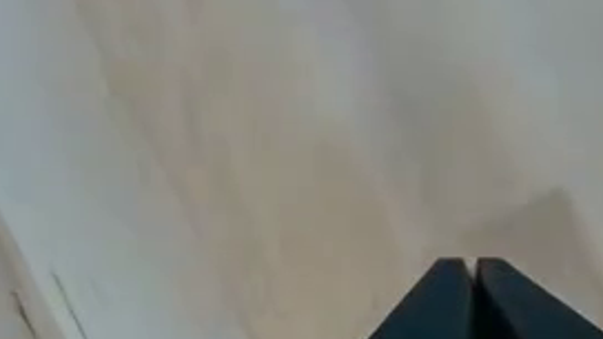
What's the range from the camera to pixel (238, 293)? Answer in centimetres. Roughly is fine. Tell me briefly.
Along the camera's viewing axis, pixel (238, 293) is 19cm out.

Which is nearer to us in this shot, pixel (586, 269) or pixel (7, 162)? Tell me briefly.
Depth-wise, of pixel (586, 269) and pixel (7, 162), the nearer is pixel (586, 269).

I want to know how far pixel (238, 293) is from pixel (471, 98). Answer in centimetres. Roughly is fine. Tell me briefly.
Between pixel (238, 293) and pixel (471, 98), the distance is 8cm.

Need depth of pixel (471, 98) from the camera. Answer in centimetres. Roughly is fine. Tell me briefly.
Pixel (471, 98) has a depth from the camera of 17cm.

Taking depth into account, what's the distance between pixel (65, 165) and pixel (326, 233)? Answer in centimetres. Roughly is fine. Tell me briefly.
The distance separating pixel (65, 165) and pixel (326, 233) is roughly 7cm.

